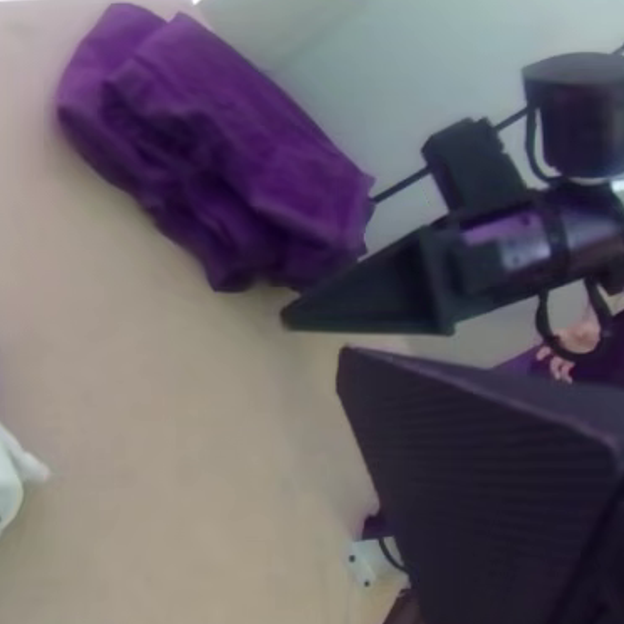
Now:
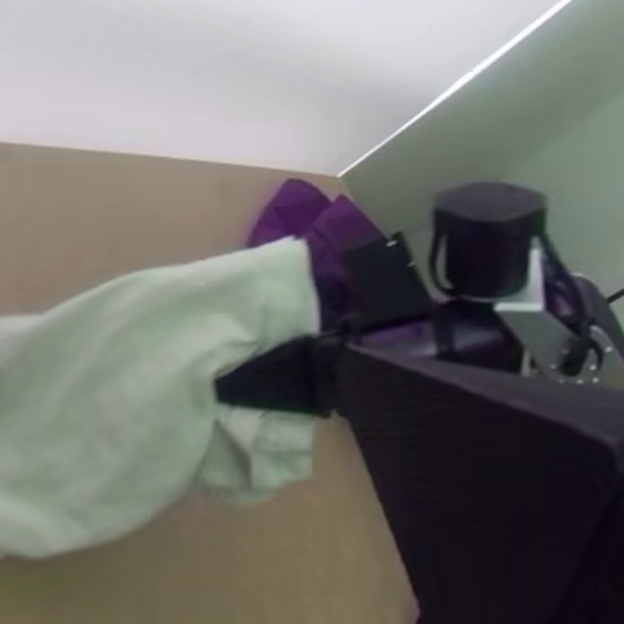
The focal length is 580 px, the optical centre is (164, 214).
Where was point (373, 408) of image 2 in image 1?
on the gripper
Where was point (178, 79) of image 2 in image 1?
out of view
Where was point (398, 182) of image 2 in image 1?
out of view
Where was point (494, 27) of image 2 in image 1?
out of view
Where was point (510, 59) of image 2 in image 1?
out of view
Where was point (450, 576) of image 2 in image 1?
on the gripper
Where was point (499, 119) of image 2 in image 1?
out of view
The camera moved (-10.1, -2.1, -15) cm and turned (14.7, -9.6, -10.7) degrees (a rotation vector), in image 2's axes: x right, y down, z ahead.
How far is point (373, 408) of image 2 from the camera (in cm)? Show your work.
Same point in image 1: it moves with the camera, so can't triangulate
Depth: about 9.6 cm
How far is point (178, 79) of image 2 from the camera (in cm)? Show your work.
Same point in image 1: out of view, so can't triangulate
Depth: about 75.2 cm
